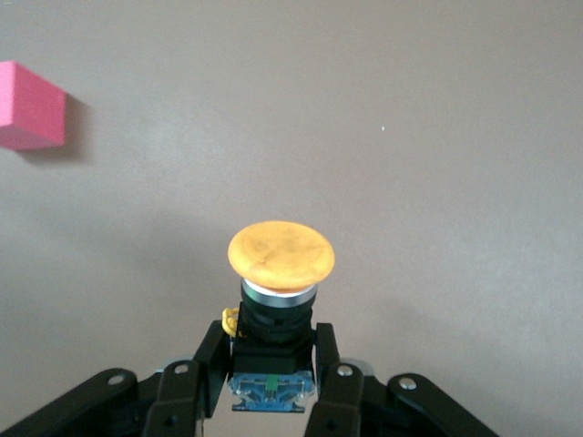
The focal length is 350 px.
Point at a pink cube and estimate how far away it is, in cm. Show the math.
Position in the image: (31, 102)
Opposite edges: (33, 73), (33, 148)
Size in pixels = 148 - 73 = 75 px
Physical size: about 7.1 cm
Distance = focal length * physical size / size in pixels = 350 * 7.1 / 75 = 33.1 cm
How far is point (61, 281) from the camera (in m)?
0.34
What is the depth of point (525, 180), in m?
0.29
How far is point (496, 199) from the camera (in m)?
0.30
